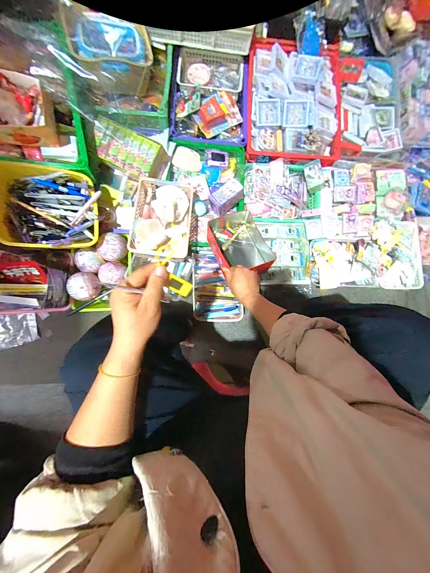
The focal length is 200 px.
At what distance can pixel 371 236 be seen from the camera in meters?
0.739

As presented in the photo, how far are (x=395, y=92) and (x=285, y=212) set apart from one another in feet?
2.451

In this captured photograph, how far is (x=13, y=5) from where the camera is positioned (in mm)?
556

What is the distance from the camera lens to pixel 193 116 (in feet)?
2.388

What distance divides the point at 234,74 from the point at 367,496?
120.9cm

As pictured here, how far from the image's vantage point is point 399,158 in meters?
0.816

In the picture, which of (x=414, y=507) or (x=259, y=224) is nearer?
(x=414, y=507)

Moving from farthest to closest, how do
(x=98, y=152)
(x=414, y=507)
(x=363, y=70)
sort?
1. (x=363, y=70)
2. (x=98, y=152)
3. (x=414, y=507)

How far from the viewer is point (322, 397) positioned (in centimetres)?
23.2

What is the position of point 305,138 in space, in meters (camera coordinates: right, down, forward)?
(0.332, -0.544, 0.719)

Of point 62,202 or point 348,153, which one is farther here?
point 348,153

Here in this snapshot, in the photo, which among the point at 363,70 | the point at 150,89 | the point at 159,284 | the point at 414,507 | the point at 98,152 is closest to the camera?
the point at 414,507

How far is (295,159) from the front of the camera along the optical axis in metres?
0.741

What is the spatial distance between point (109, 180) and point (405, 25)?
1442mm

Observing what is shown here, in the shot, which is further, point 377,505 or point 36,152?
point 36,152

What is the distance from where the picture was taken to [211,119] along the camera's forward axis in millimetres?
715

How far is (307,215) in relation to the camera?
75.4cm

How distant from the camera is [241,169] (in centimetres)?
73.4

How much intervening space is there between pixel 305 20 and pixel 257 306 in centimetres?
100.8

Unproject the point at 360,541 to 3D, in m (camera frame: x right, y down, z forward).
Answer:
(0.101, 0.177, 0.136)

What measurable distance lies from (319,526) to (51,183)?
822mm

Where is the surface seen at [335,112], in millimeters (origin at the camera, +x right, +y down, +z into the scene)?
(461, -664, 747)

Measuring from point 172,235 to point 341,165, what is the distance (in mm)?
698
